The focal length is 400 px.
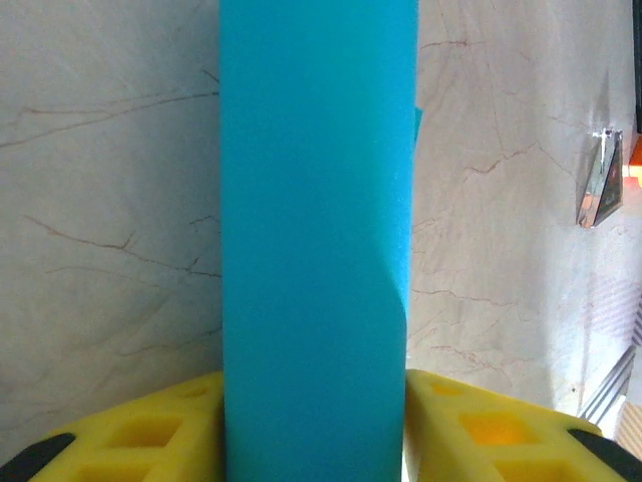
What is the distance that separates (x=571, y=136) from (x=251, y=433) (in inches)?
9.63

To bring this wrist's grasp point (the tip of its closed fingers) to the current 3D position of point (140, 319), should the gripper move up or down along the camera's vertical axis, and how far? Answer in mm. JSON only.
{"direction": "up", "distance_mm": 19}

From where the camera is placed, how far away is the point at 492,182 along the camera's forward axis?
0.560 ft

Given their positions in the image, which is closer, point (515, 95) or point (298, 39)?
point (298, 39)

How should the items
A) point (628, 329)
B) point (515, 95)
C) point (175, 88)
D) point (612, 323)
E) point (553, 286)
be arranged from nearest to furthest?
point (175, 88) → point (515, 95) → point (553, 286) → point (612, 323) → point (628, 329)

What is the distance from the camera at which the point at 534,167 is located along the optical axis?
0.651ft

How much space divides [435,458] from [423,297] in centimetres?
9.0

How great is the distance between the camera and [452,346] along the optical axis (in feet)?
0.58

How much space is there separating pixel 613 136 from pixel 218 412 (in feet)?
1.00

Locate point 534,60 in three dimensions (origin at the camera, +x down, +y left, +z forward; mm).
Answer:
(-82, -99, 176)

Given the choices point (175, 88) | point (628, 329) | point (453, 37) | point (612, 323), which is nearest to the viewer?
point (175, 88)

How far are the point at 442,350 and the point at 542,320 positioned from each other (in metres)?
0.12

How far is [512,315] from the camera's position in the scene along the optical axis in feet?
0.71

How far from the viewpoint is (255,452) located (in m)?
0.06

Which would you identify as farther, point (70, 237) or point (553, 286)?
point (553, 286)

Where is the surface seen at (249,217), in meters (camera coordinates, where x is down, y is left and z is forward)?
(-0.004, 0.010, 0.057)

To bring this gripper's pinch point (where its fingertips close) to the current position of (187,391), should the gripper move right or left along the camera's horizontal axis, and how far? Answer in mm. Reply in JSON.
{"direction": "left", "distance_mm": 27}

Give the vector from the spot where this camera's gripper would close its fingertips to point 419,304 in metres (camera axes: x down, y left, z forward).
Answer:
(-0.011, -0.039, 0.058)

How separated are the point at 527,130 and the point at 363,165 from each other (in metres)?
0.16

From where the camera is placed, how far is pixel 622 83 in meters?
0.27

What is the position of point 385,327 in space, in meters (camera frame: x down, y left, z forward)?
(0.013, -0.011, 0.062)

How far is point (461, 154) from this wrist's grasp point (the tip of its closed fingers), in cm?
10.5

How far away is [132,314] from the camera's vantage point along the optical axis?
8.0cm

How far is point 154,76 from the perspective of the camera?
74 mm

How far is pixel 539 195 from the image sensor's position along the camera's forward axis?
0.21 m

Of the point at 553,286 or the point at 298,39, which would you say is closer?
the point at 298,39
